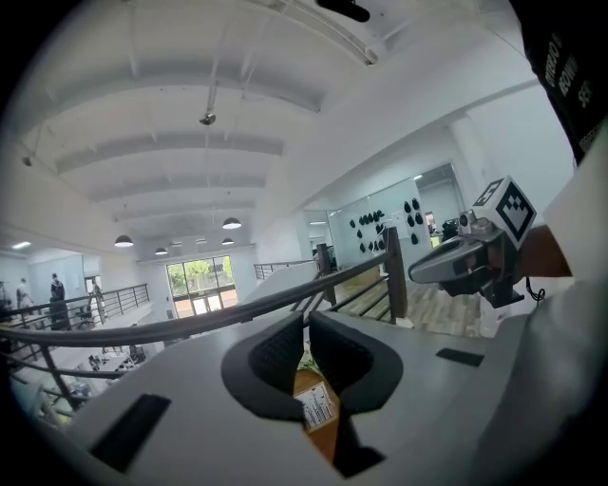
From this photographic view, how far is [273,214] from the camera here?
4.191m

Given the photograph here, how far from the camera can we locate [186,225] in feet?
16.244

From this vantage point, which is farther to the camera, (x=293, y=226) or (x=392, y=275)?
(x=293, y=226)

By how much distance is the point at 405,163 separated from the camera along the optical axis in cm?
201.1

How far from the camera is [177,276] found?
474.2 cm

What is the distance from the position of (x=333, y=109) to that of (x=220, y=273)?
6.583 metres

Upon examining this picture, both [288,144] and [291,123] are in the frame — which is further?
[288,144]

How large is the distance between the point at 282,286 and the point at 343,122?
2712 mm

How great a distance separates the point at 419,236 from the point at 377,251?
3.845 ft

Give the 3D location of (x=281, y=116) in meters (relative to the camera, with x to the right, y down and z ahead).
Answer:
(-0.435, -2.363, 2.169)

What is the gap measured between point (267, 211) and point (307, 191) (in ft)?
7.174

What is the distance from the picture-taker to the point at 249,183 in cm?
411.7

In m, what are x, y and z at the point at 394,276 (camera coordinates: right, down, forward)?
(1.015, 0.396, 1.445)

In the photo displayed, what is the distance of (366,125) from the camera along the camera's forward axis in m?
1.465

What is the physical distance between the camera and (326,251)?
8.849 ft

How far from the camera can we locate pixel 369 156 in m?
1.570

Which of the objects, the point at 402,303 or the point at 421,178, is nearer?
the point at 402,303

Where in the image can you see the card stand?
(318,407)
